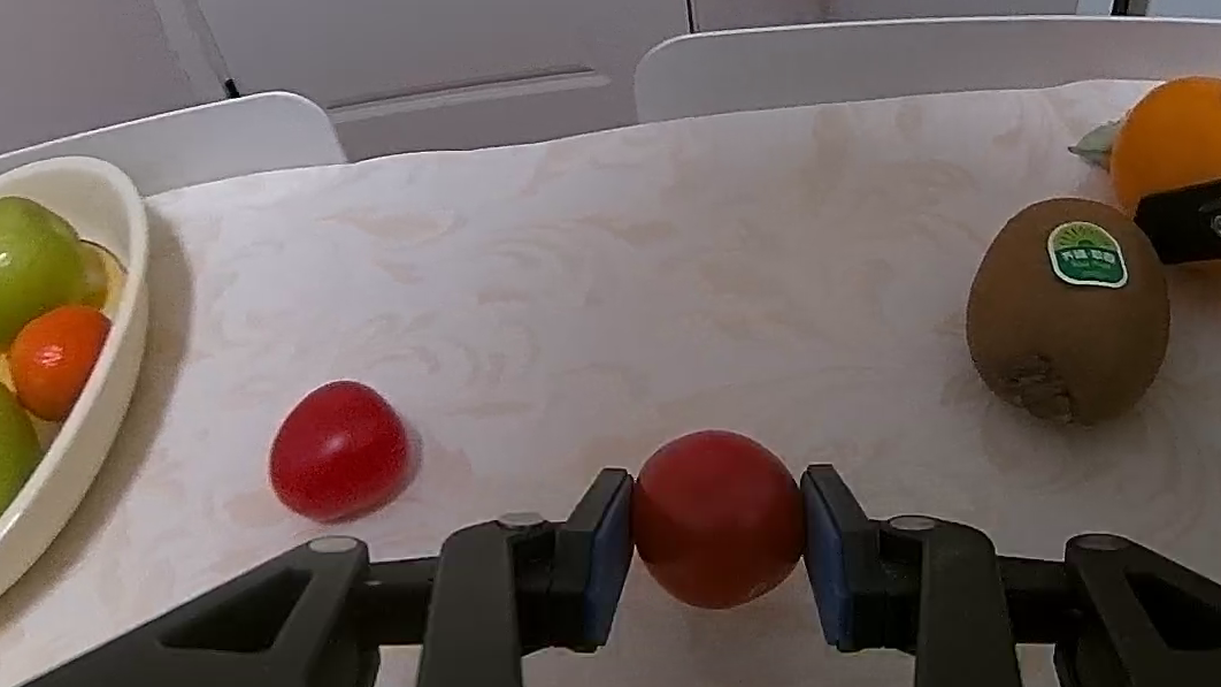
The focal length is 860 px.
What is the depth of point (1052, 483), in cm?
18.4
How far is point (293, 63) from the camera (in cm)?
120.5
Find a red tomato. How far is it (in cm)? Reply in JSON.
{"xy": [717, 532], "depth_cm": 13.5}
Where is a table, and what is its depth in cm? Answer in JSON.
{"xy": [617, 259], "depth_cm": 24.0}
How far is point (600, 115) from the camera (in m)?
1.334
